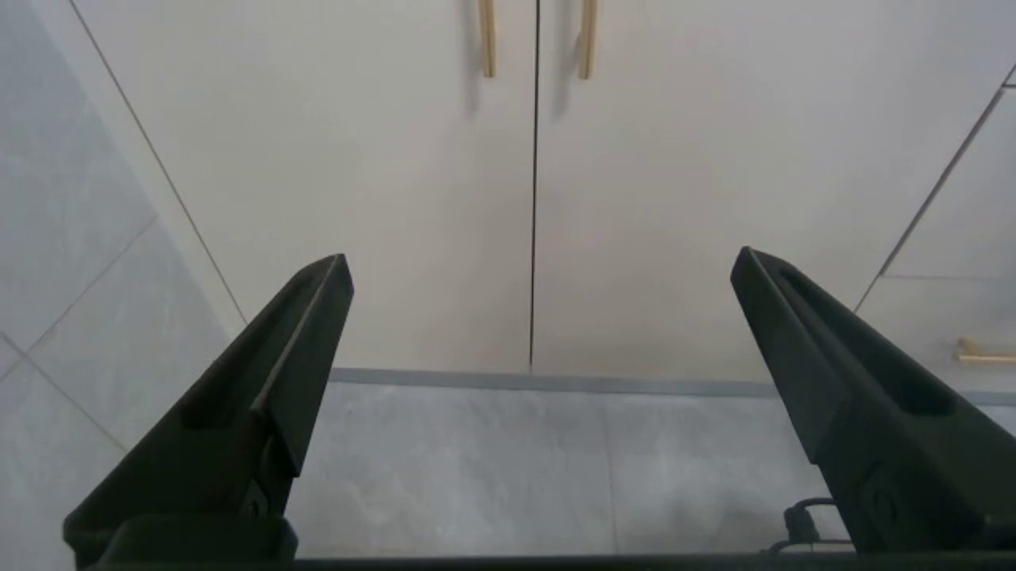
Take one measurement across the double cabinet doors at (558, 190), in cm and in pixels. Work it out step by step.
Real size ≈ 75.6 cm
Edges: (177, 190), (931, 190)
Apparent size = 931 - 177 = 754 px
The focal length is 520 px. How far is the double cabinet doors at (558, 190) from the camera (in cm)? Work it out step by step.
Depth = focal length * real size / apparent size = 520 * 75.6 / 754 = 52.1 cm
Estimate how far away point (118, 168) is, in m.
0.51
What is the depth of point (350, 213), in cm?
53.8
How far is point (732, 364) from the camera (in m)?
0.69
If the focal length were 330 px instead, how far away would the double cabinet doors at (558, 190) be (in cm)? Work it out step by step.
Depth = focal length * real size / apparent size = 330 * 75.6 / 754 = 33.1 cm
